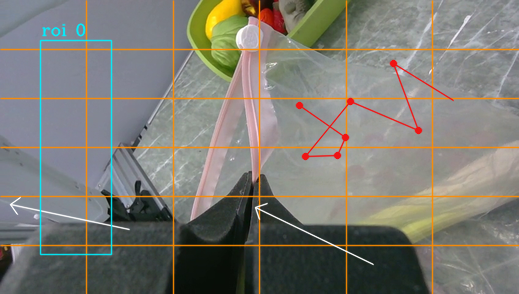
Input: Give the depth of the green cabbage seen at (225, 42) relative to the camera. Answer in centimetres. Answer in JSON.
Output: {"answer_cm": 47.6}
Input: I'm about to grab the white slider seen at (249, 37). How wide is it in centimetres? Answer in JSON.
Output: {"answer_cm": 1.7}
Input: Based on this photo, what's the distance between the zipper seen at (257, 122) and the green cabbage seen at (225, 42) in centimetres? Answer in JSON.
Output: {"answer_cm": 37.2}
